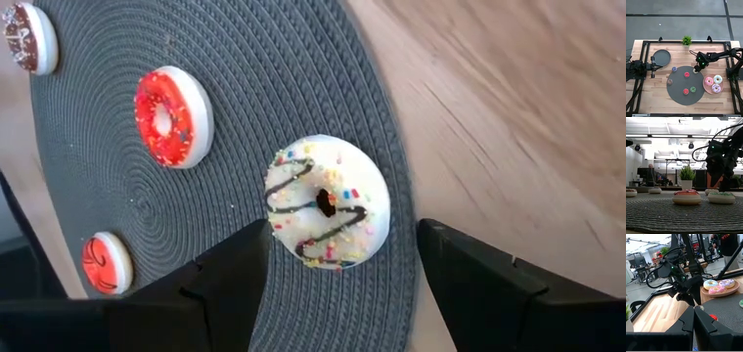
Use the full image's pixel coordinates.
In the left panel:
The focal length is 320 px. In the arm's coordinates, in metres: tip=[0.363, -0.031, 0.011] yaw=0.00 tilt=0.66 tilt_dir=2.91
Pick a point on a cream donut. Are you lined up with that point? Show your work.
Cream donut: pixel (328, 201)
Where the gripper would land if lowered vertically: (351, 232)
Error right in the image ≈ -0.006 m
Error up in the image ≈ 0.011 m
Image right, in the arm's axes = (cos(yaw), sin(yaw)) = (cos(0.00), sin(0.00)) = (1.000, 0.000)
Image up, in the arm's axes = (-sin(yaw), cos(yaw)) = (0.000, 1.000)
Move = error right × image right + error up × image up = -0.006 × (1.000, 0.000) + 0.011 × (0.000, 1.000) = (-0.006, 0.011) m
Goal = tip + move = (0.363, -0.031) + (-0.006, 0.011) = (0.357, -0.020) m
Distance to move = √((-0.006)² + 0.011²) = 0.013 m
Lined up (within 0.02 m)? 0.013 < 0.02, so yes
